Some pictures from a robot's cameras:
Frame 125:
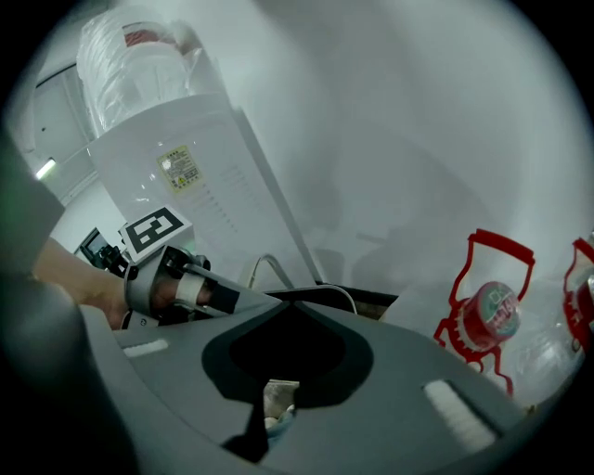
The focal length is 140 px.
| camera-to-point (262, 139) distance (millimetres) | 272 |
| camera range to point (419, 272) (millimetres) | 304 |
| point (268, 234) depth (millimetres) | 339 |
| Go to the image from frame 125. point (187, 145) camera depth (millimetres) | 173 |
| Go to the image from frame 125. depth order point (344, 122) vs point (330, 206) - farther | point (330, 206) |
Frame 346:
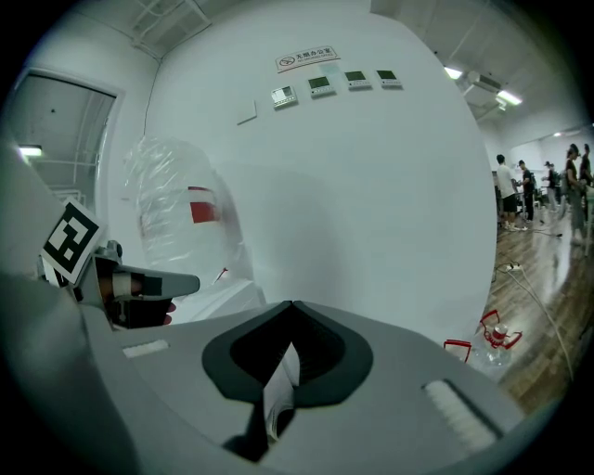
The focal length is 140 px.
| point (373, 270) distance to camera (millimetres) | 385 |
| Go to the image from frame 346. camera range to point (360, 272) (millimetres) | 395 |
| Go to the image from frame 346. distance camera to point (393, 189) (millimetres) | 339 |
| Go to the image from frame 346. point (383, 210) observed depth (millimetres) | 355 |
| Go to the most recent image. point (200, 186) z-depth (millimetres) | 325 |
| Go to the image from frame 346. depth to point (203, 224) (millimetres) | 322 |
